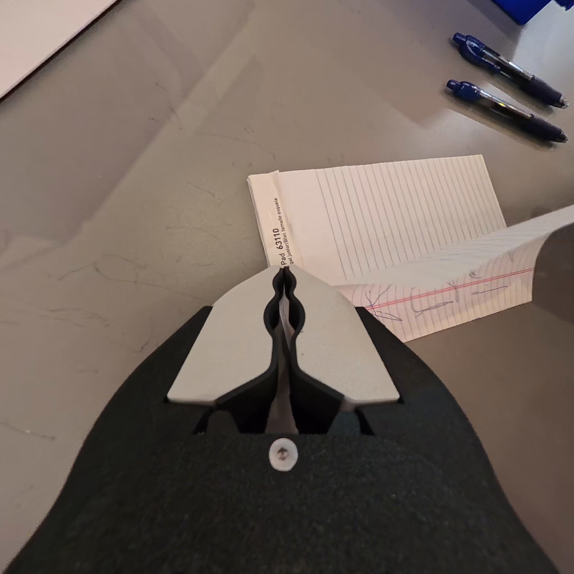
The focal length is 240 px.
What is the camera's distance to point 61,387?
115 millimetres

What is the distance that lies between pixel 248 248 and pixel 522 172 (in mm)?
264

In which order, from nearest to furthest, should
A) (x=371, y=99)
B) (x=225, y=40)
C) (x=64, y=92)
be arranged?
(x=64, y=92), (x=225, y=40), (x=371, y=99)

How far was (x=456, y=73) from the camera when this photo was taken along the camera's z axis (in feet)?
0.726

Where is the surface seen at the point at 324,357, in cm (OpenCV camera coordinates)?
(1.2, 2.2, 7.4)

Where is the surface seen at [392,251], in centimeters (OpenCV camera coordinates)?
(7.6, -2.5, 17.2)

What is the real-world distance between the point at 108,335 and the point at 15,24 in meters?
0.178

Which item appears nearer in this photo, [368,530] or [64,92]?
[368,530]

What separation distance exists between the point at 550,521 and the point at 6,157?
1.336ft

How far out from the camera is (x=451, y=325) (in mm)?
175

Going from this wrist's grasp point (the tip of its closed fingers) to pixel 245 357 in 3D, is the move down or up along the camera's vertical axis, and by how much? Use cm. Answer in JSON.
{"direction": "down", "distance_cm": 3.1}

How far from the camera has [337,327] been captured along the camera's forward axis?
0.086 meters

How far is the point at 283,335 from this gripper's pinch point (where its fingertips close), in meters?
0.039

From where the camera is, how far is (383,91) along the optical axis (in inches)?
7.72

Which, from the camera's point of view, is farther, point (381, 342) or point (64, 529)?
point (381, 342)

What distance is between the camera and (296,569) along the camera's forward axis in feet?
0.119

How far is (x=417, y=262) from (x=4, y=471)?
24.8 cm

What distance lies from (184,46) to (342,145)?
0.402ft

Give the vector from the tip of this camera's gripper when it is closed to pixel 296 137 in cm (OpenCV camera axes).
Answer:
(0.8, -9.6, 2.6)

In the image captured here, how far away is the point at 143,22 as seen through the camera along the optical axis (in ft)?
0.508

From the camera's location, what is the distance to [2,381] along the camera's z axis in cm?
11.0

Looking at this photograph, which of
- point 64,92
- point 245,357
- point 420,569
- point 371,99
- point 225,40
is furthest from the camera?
point 371,99

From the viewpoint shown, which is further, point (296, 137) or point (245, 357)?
point (296, 137)

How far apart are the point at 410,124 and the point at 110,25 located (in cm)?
21.8

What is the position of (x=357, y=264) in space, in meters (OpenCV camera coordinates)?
(0.048, -0.015, 0.163)

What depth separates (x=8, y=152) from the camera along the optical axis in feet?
0.410

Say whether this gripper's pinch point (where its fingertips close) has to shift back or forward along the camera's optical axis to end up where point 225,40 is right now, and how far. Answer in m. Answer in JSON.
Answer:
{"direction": "forward", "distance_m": 0.024}
